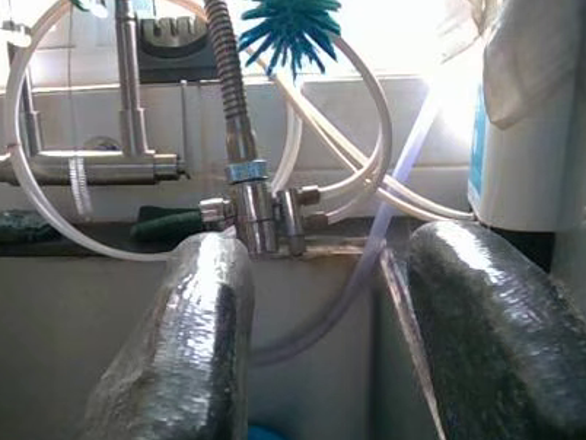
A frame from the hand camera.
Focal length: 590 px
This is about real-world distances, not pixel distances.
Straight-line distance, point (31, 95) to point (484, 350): 50.7cm.
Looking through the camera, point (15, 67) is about 47.3cm away.
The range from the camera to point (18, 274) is 50.2cm.
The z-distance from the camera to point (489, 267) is 7.9cm.
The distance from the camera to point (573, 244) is 33.4cm.
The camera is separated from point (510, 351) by 6.5cm.
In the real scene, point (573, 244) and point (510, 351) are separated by 30.0cm, point to point.
